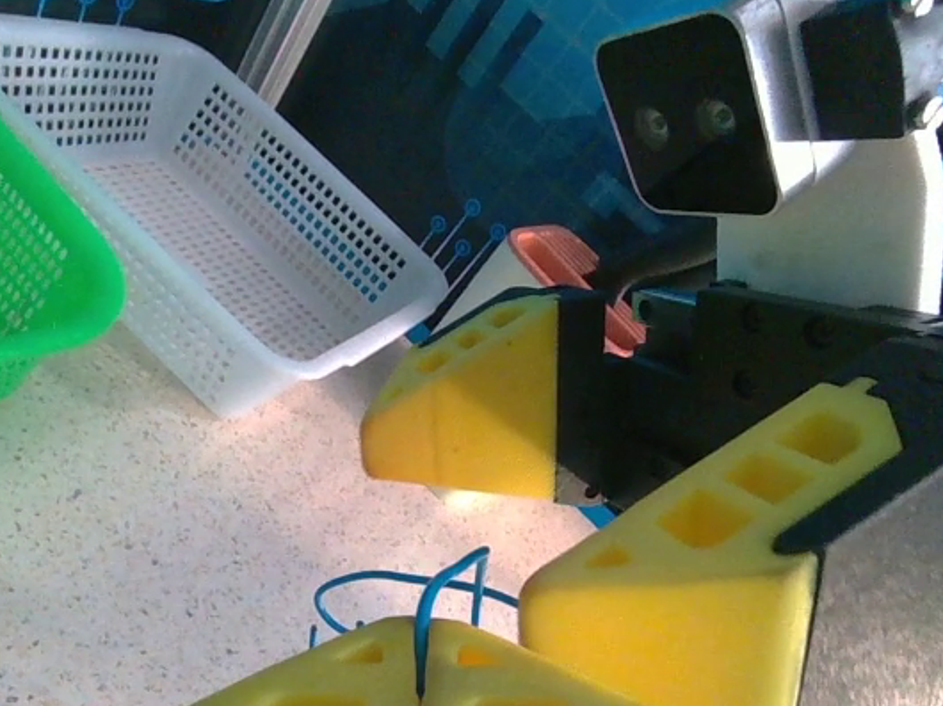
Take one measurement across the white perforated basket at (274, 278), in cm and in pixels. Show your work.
Real span ≈ 35.2 cm
Edge pixels: (2, 16), (349, 363)
Span in pixels = sqrt((349 - 2)^2 + (363 - 16)^2) = 491 px
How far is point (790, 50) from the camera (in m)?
0.12
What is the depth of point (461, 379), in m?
0.17
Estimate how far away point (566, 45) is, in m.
0.62
